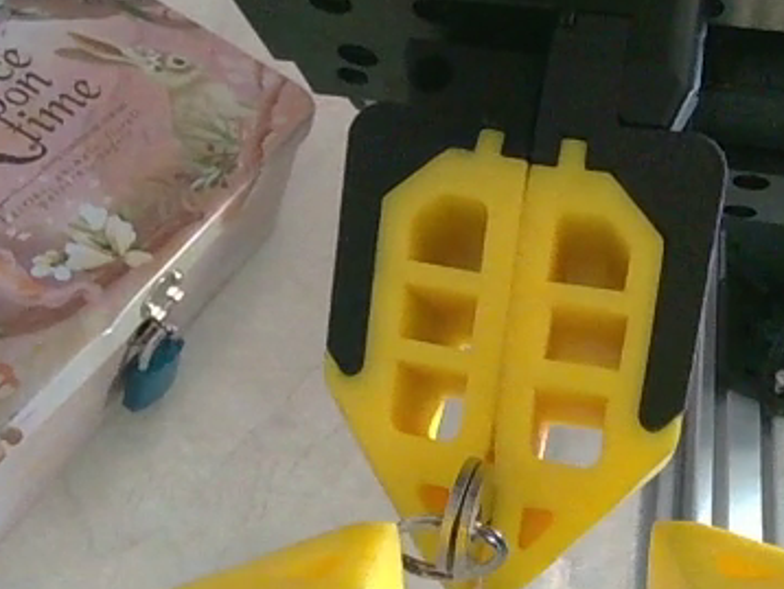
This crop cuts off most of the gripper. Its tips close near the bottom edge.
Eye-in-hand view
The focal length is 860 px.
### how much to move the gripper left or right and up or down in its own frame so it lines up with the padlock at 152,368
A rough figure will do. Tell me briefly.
The gripper should go 14 centimeters left and 11 centimeters down.

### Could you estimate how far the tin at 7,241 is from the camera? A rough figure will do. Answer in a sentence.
In camera coordinates, the tin at 7,241 has a depth of 29 centimeters.

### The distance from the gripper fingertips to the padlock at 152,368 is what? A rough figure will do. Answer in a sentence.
Distance from the claw tips to the padlock at 152,368 is estimated at 28 centimeters.

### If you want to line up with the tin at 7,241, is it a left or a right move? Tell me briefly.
Measured against the claw, the tin at 7,241 lies left.

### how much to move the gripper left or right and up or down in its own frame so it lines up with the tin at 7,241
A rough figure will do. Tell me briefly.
Shift 17 centimeters left and 5 centimeters down.

